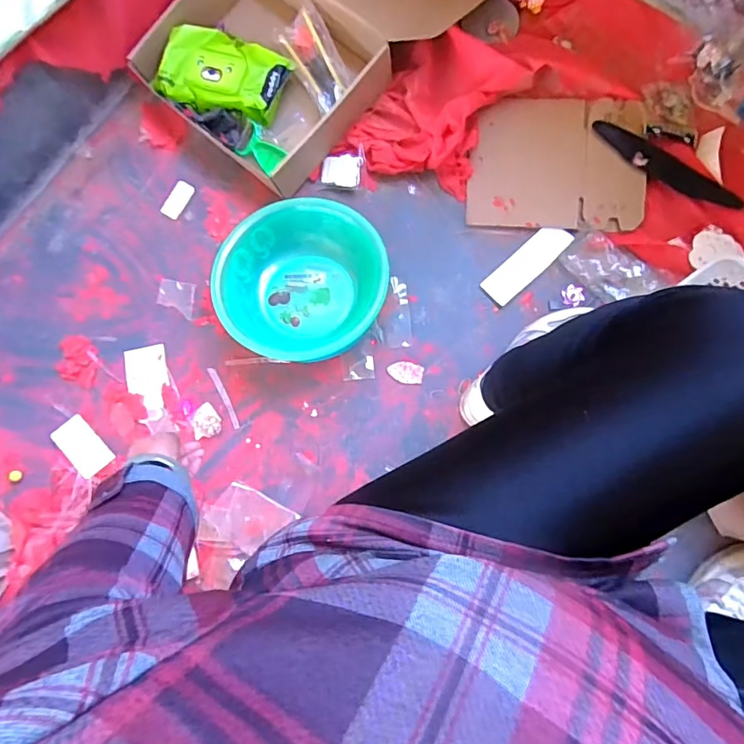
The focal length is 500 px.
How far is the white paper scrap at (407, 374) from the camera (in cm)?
77.3
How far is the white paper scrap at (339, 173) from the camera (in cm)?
81.4
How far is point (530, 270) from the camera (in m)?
0.765
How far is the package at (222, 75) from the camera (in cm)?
82.0
